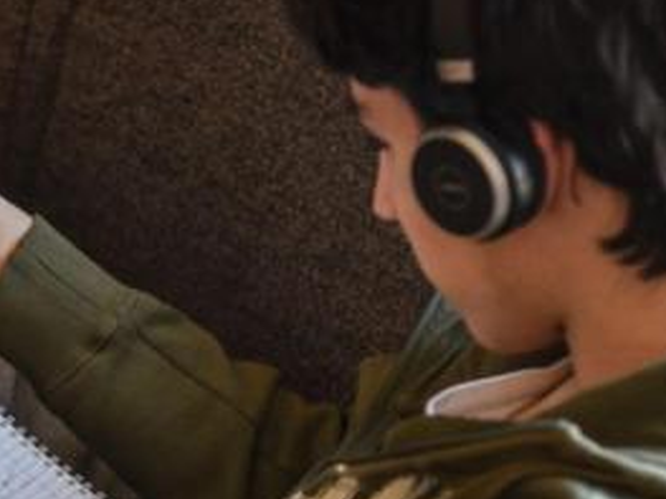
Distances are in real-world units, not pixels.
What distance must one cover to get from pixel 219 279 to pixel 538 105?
546mm

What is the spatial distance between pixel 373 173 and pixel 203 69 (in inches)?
6.8

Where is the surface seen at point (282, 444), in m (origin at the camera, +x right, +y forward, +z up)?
(-0.03, 1.00, -0.13)

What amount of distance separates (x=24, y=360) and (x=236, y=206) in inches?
9.3

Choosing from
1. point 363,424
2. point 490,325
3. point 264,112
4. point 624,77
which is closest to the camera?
point 624,77

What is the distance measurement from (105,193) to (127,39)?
0.13m

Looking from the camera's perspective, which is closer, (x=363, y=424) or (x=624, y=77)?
(x=624, y=77)

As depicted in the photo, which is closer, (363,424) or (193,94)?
(363,424)

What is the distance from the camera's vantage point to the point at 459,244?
73 cm

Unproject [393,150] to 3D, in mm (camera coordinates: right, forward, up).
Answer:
(29, 735, 47)

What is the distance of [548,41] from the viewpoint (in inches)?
25.3

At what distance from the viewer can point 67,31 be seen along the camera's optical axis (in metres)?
1.26

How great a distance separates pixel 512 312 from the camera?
76 centimetres

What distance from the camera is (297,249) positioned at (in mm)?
1119

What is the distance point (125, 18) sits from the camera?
1.21 meters

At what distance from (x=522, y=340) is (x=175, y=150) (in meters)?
0.49

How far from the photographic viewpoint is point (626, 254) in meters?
0.71

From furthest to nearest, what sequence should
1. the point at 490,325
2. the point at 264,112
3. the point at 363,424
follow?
the point at 264,112 > the point at 363,424 > the point at 490,325

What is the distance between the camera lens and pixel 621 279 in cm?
73

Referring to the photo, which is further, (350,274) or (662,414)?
(350,274)

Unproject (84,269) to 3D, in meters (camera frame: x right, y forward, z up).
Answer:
(-0.17, 1.02, -0.01)

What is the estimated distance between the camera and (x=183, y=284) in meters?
1.20

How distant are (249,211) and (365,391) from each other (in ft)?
0.80
